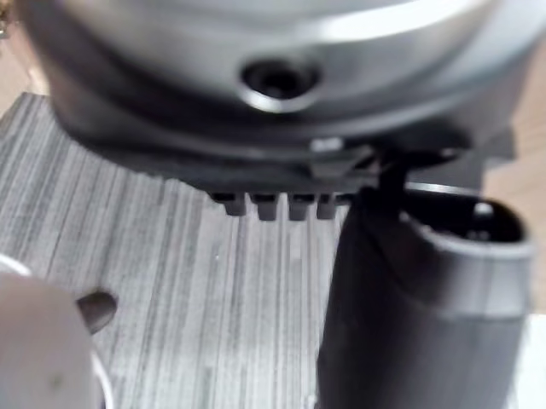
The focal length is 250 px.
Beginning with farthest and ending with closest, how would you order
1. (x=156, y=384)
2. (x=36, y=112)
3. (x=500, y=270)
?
1. (x=36, y=112)
2. (x=156, y=384)
3. (x=500, y=270)

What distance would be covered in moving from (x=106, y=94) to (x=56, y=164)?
633 mm

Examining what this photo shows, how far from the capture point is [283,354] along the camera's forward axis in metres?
0.558

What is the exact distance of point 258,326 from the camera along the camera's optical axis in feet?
1.819

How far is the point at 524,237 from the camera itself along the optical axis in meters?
0.045

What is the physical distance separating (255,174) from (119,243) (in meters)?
0.554

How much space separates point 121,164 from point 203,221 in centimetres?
53.1

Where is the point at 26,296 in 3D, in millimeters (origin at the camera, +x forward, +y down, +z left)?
(170, 50, 175)

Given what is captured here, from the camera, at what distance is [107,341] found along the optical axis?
0.465 meters

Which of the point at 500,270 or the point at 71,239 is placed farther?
the point at 71,239

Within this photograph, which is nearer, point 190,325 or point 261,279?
point 190,325

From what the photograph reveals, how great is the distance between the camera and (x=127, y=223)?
1.715ft

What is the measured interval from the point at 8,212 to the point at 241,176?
639 mm

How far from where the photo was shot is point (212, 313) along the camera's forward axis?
1.746 ft

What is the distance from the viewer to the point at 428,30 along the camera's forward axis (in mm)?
40

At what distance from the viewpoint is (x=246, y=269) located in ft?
1.895

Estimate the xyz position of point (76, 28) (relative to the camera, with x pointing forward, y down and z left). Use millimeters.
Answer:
(45, -35, 38)

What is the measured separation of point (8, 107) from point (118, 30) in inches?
28.24

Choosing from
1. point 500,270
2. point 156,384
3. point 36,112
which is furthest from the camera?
point 36,112

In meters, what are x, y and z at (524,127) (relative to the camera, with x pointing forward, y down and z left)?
(0.398, -0.151, -0.381)

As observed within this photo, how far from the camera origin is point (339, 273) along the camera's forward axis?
0.063 metres

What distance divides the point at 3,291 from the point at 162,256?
14.83 inches

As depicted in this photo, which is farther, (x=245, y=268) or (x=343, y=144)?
(x=245, y=268)
